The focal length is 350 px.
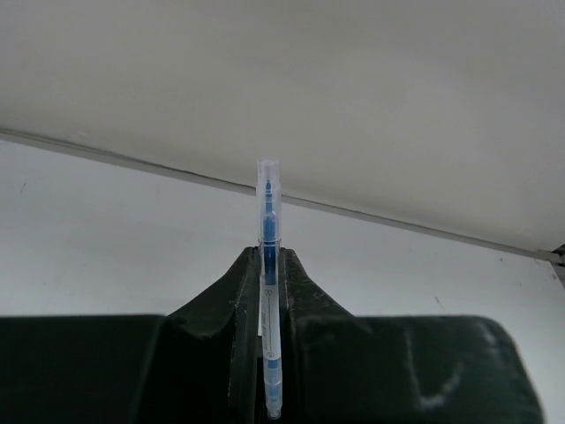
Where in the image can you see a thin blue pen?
(267,291)

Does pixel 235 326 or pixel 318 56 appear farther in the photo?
pixel 318 56

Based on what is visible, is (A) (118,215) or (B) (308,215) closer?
(A) (118,215)

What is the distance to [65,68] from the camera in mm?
390

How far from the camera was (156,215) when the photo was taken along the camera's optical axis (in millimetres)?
428

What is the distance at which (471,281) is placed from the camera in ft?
1.69

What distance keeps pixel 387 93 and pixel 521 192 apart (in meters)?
0.28

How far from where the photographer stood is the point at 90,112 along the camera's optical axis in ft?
1.43

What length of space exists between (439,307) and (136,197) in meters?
0.42

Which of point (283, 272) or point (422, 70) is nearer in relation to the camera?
point (283, 272)

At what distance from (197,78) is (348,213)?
285 mm

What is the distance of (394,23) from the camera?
0.34 m

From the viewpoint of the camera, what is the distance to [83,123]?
1.466ft

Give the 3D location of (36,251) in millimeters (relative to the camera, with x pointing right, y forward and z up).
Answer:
(-260, 358, -36)

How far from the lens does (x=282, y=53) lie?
1.203 feet

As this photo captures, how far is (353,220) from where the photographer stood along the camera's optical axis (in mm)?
521

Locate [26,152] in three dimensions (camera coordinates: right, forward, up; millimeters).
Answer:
(-325, 431, 82)

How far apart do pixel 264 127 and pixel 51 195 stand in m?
0.27
